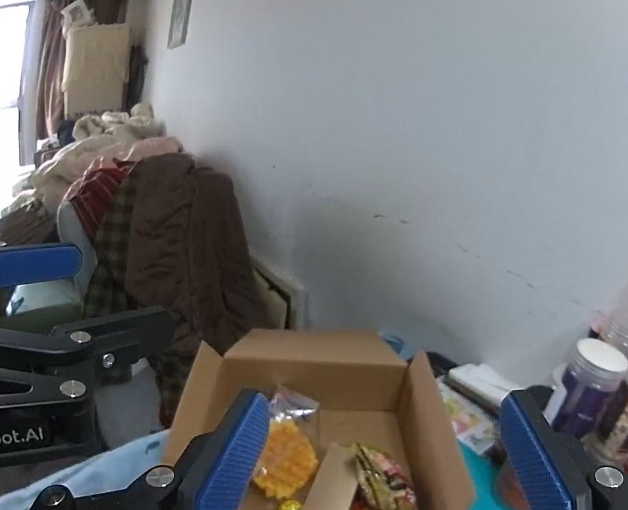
[request] Let me know whether the crinkled green-and-red wrapper at (384, 478) is farther from the camera than 60 cm.
[reply] No
[request] Point to the open cardboard box, then give the depth in cm.
[reply] (328, 381), 49.5 cm
[request] between point (434, 18) and the yellow waffle snack at (284, 460) which is further from camera
[reply] Point (434, 18)
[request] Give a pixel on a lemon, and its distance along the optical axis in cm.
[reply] Not in this picture
